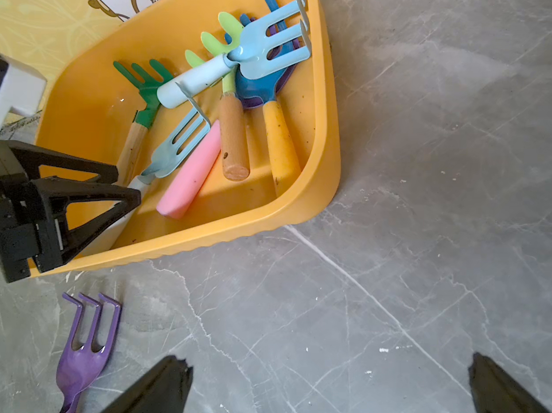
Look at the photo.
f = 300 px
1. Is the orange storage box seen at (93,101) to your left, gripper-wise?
yes
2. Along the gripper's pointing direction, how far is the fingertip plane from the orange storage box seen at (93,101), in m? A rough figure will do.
0.33
